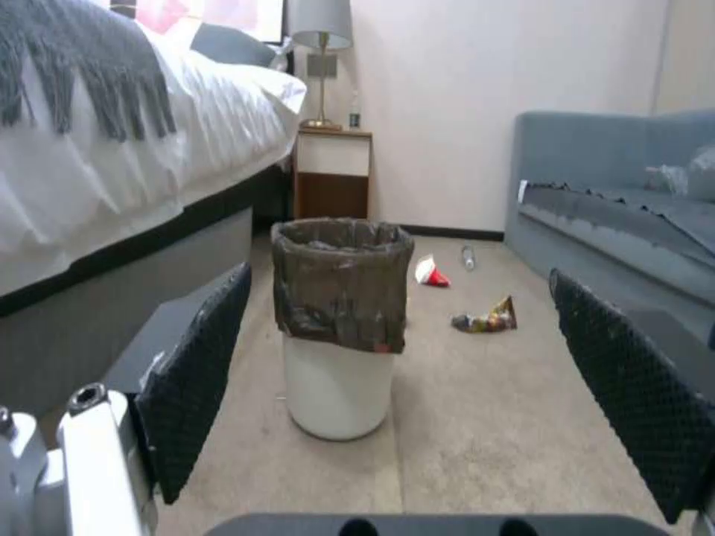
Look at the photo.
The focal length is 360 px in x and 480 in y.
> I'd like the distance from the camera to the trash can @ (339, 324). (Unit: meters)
roughly 0.530 meters
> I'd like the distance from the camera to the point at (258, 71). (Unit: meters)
roughly 1.423 meters
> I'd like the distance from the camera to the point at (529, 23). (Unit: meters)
roughly 1.861 meters
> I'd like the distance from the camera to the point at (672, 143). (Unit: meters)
roughly 1.576 meters
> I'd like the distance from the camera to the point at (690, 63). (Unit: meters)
roughly 1.801 meters
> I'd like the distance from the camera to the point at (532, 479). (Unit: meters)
roughly 0.563 meters
